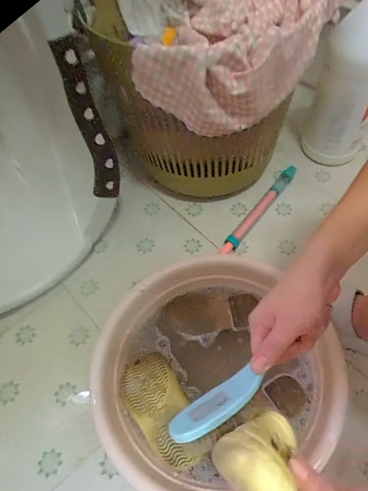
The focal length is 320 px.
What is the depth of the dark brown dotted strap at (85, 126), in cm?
52.4
